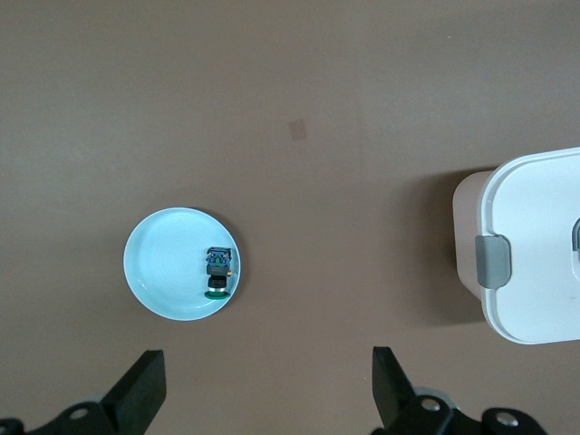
- Left or right: where is the blue plate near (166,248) relative to the jaws?
- For alignment with the blue plate, the direction of travel is left.
- Work out how far the blue plate is from the camera's viewpoint. (Unit: centimeters)
- The camera sees the blue plate at a depth of 56.1 cm.
